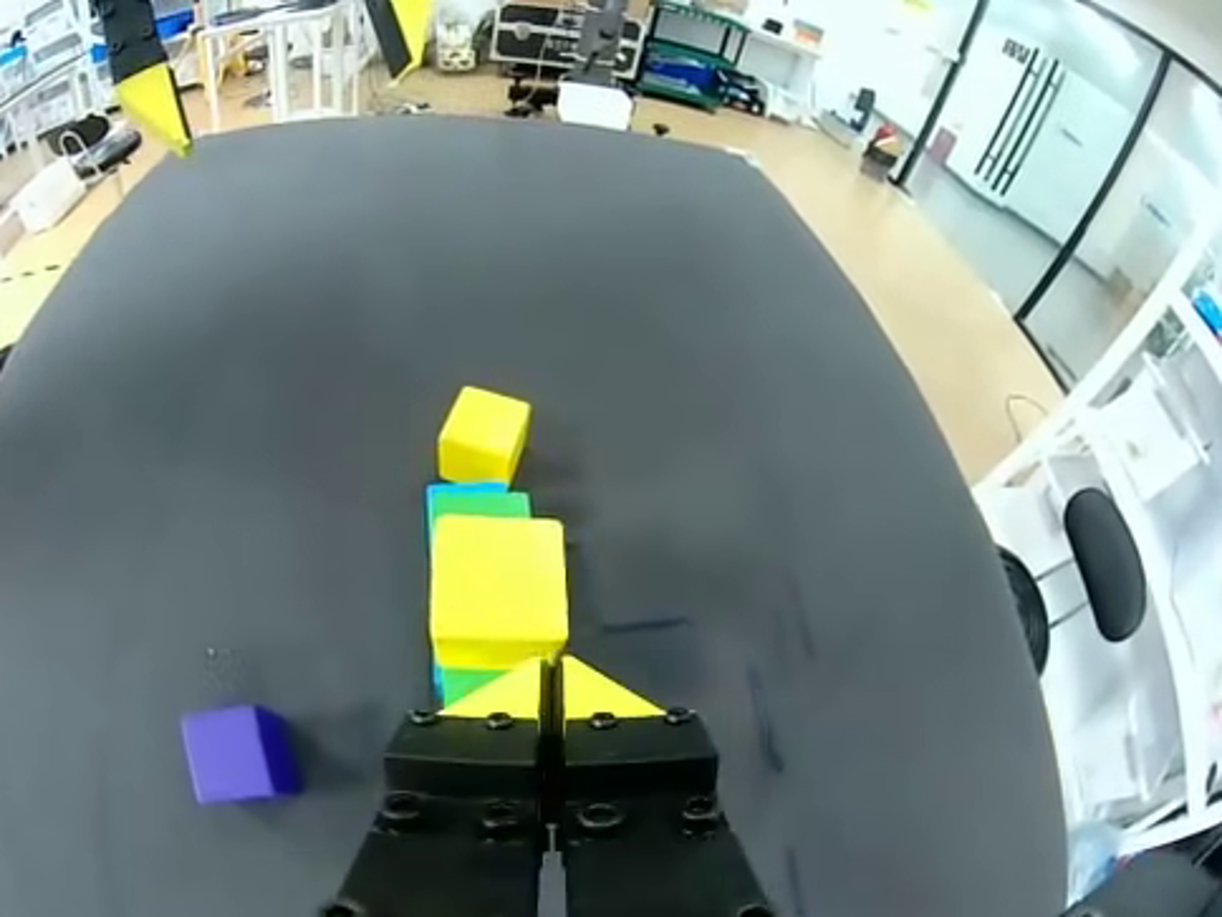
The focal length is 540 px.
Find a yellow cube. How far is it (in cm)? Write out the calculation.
Pixel: (480, 443)
Endpoints: (443, 429), (521, 450)
Size in pixels = sqrt((521 - 443)^2 + (450 - 429)^2) = 81 px
Actual size: about 3.3 cm
Distance = focal length * actual size / size in pixels = 540 * 3.3 / 81 = 22.0 cm
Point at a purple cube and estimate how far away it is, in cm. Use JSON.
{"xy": [238, 746], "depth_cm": 12.6}
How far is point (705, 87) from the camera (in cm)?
299.5
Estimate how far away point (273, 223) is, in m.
0.316
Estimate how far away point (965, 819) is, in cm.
16.9
